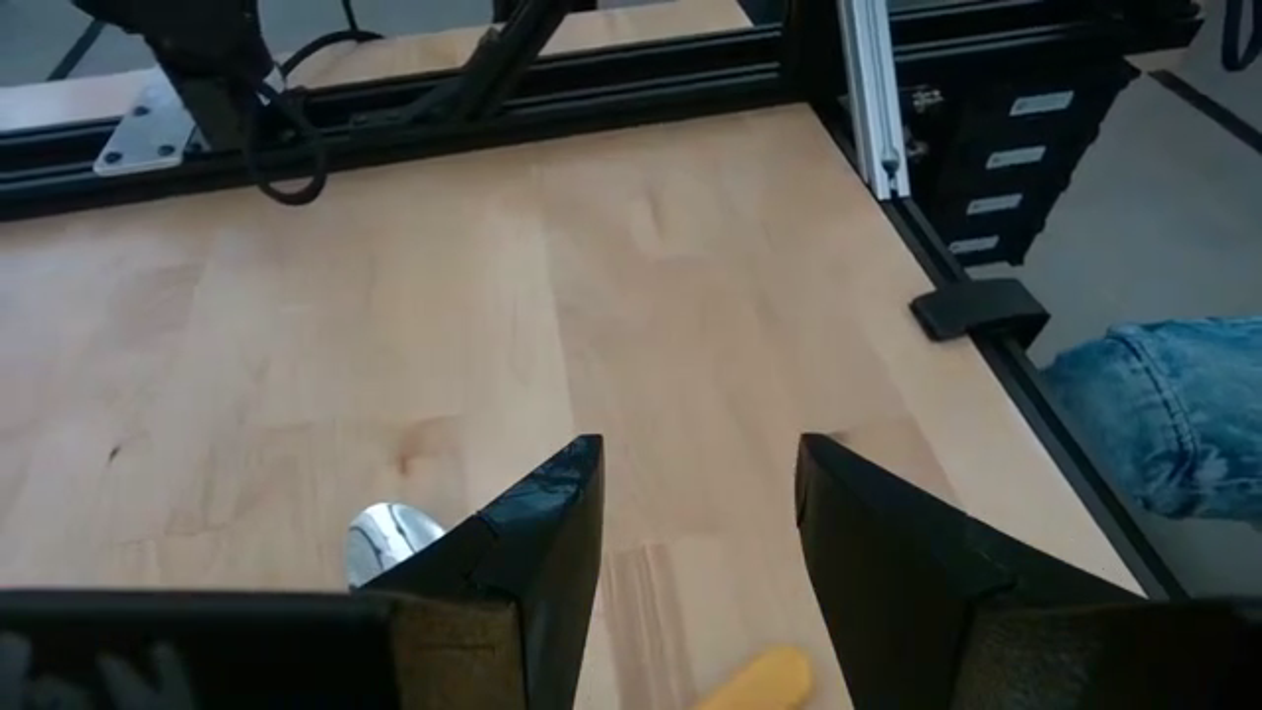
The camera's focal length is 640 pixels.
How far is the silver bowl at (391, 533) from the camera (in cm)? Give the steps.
Physical span ~ 3.2 cm
Edge pixels: (345, 558), (423, 511)
Apparent span = sqrt((423 - 345)**2 + (558 - 511)**2) = 91 px
Distance = focal length * physical span / apparent span = 640 * 3.2 / 91 = 22.5 cm
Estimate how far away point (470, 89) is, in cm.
38.1
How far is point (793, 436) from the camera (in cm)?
26.5
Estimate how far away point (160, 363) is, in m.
0.307
